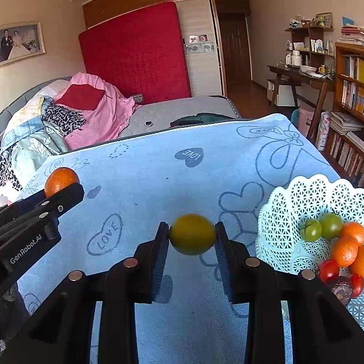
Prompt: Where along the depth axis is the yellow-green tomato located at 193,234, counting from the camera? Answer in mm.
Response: Around 107 mm.

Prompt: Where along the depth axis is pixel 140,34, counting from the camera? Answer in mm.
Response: Around 2197 mm.

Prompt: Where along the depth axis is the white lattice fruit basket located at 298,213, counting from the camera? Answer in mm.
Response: Around 203 mm.

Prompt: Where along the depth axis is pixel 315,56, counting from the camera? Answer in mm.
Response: Around 1268 mm.

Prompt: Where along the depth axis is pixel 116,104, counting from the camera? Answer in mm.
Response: Around 1771 mm.

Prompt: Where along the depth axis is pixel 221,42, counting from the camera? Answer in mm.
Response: Around 2505 mm.

